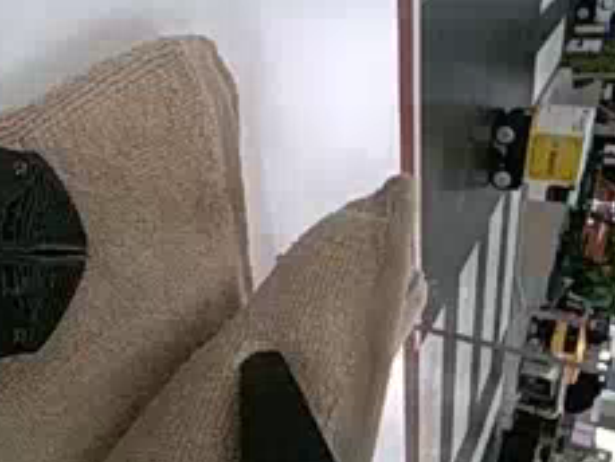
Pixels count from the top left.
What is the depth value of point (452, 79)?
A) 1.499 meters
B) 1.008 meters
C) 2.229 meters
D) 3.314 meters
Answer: D)
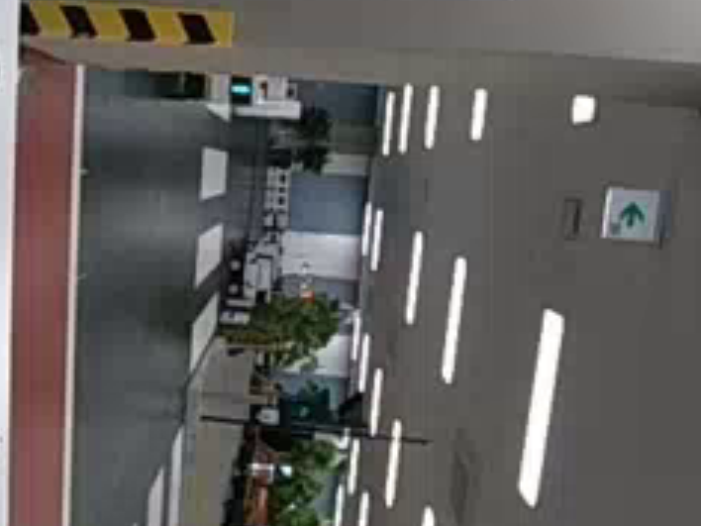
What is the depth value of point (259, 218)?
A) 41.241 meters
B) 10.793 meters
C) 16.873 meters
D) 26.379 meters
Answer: B)
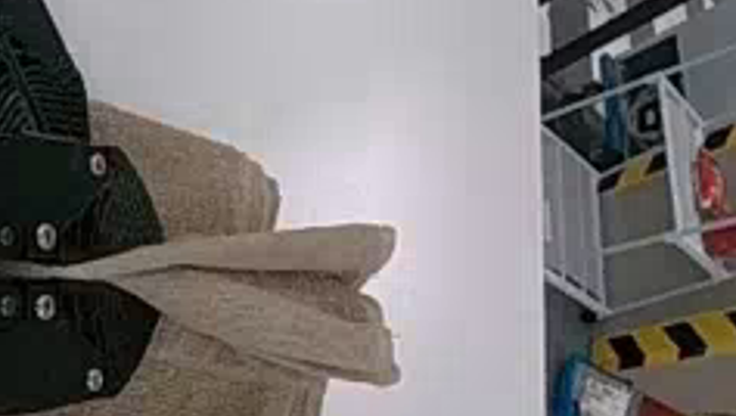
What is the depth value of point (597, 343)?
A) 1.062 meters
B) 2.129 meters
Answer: B)
